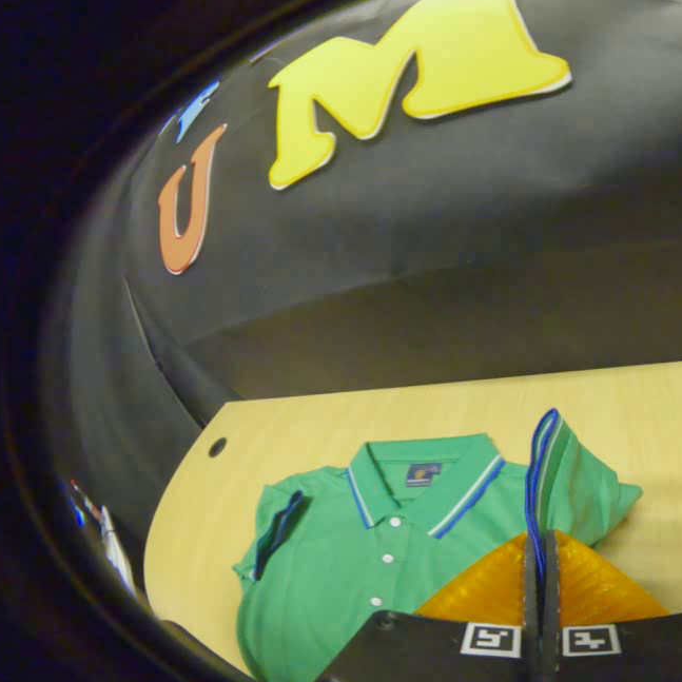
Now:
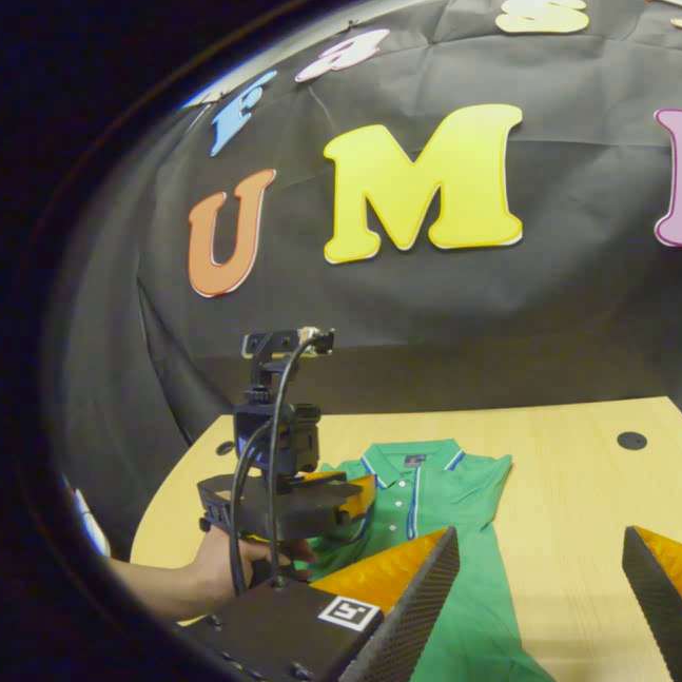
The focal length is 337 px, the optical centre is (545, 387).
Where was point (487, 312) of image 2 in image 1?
[526, 204]
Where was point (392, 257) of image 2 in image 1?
[354, 155]
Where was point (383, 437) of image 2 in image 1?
[382, 433]
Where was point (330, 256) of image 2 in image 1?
[276, 181]
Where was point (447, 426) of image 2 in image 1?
[481, 406]
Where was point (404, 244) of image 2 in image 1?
[367, 130]
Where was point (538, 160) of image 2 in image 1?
out of view
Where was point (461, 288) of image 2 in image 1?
[470, 168]
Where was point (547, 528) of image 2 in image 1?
hidden
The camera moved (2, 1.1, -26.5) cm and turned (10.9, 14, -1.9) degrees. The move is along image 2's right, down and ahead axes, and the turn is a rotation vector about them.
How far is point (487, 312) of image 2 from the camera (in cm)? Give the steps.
In image 1: (526, 204)
Lens distortion: too large to triangulate
Estimated depth ≈ 52.6 cm
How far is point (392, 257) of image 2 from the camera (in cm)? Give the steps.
In image 1: (354, 155)
Lens distortion: too large to triangulate
Estimated depth ≈ 45.9 cm
